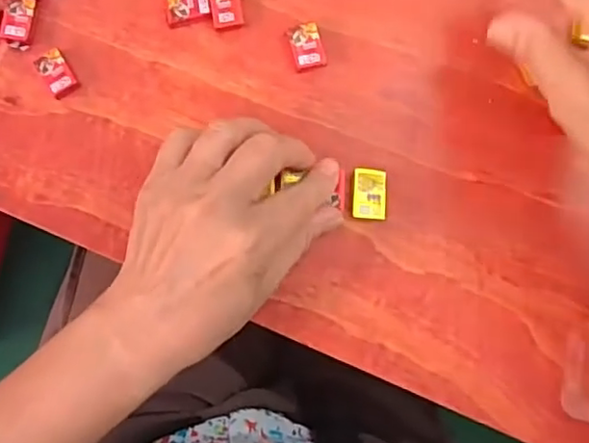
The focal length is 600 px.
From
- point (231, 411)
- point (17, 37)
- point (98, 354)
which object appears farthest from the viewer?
point (231, 411)

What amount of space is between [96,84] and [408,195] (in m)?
0.182

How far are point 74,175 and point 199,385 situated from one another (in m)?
0.163

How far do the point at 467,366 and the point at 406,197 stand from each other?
90 millimetres

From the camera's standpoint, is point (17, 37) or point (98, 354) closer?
point (98, 354)

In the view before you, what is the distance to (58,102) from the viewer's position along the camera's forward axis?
0.315 m

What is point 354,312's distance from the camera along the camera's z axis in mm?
332

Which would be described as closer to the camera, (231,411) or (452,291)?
(452,291)

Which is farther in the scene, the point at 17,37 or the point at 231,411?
the point at 231,411

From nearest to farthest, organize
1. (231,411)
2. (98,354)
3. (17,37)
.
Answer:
(98,354) → (17,37) → (231,411)

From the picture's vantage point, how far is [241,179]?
0.268 m

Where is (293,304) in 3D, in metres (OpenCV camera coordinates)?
(-0.002, 0.042, 0.325)

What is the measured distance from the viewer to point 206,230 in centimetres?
26.2

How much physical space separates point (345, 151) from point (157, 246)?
0.381 ft

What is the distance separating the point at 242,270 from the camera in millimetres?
262

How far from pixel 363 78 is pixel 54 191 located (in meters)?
0.182

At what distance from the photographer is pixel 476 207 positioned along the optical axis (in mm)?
339

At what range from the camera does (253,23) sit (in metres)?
0.328

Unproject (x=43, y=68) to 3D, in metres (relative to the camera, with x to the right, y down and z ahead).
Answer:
(-0.138, -0.083, 0.306)

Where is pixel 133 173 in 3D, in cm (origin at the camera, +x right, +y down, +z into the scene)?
(-8.9, -2.6, 32.1)

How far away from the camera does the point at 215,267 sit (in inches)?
10.33

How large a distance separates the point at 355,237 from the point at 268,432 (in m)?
0.150

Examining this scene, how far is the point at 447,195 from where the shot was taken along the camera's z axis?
1.101 feet
